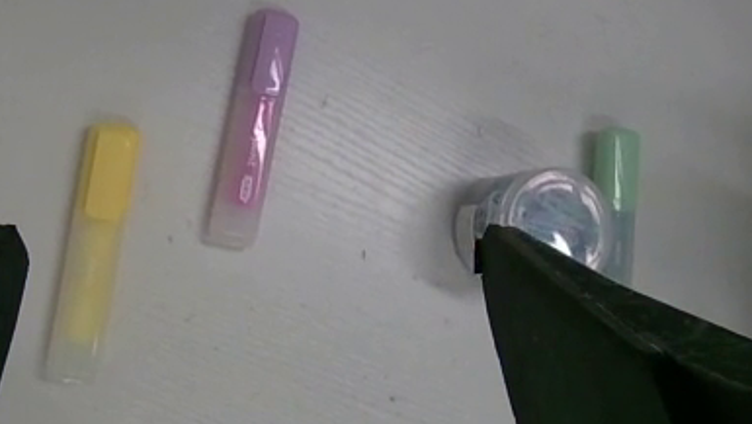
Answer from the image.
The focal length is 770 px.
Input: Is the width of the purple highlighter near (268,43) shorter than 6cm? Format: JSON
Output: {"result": true}
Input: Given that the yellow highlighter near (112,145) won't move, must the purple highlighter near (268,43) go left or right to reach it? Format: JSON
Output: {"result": "left"}
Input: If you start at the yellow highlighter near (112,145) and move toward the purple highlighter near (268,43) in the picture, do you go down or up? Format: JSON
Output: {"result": "up"}
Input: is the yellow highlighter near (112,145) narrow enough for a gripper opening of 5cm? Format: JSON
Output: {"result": true}
